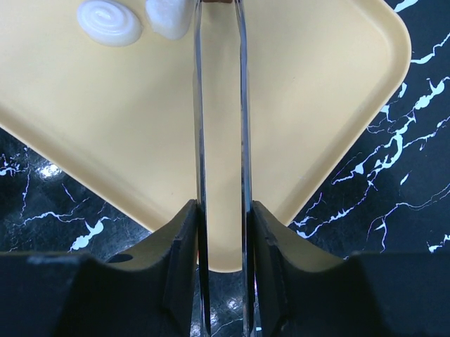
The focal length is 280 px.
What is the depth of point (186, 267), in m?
0.092
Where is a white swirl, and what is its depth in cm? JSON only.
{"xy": [110, 22], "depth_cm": 17.1}
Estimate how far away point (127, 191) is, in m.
0.196
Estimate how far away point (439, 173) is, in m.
0.219
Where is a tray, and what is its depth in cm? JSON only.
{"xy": [105, 111], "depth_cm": 18.8}
